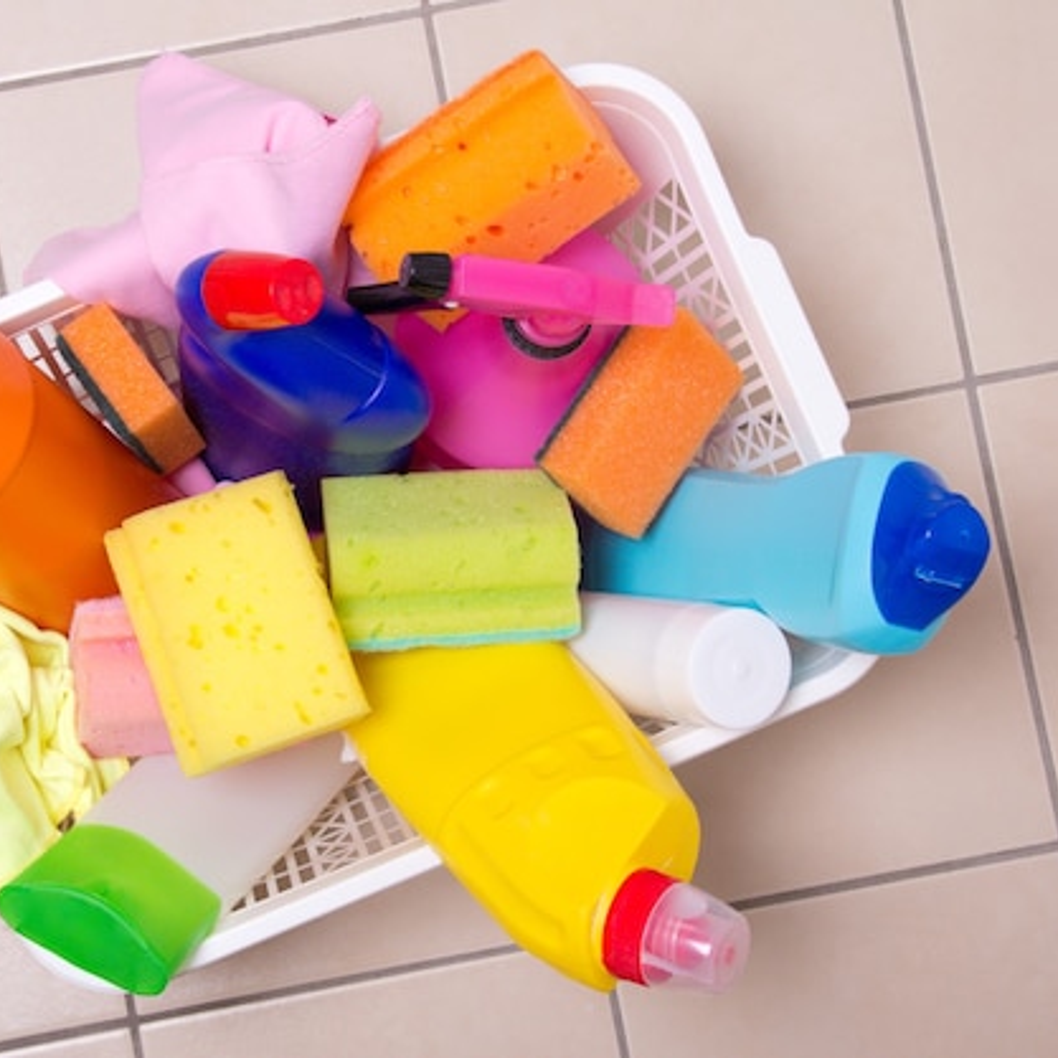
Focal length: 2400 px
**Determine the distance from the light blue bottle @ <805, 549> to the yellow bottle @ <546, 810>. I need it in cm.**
14.6 cm.

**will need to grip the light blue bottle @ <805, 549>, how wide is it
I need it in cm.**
6.9 cm.

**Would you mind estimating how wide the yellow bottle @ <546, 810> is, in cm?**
9.1 cm.

